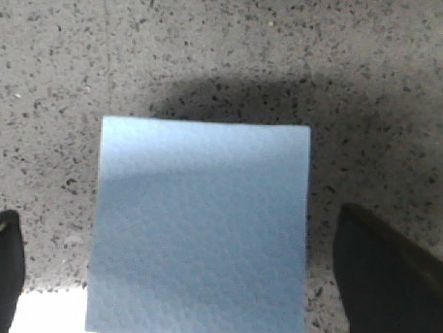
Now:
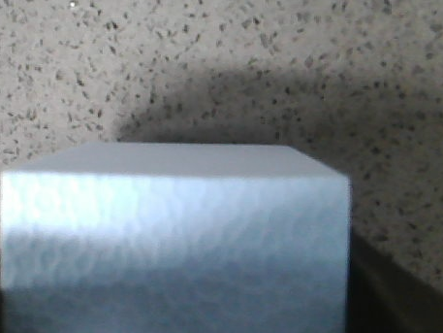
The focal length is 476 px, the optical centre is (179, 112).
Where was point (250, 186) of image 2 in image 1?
moved
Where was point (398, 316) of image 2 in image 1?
on the gripper
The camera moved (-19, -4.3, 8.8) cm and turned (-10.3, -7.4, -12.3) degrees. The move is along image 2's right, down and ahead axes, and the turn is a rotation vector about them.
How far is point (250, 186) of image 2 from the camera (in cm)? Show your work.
Same point in image 1: it moved, so can't triangulate
Depth: about 7.8 cm
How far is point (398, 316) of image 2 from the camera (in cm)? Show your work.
Same point in image 1: it moves with the camera, so can't triangulate
Depth: about 7.1 cm
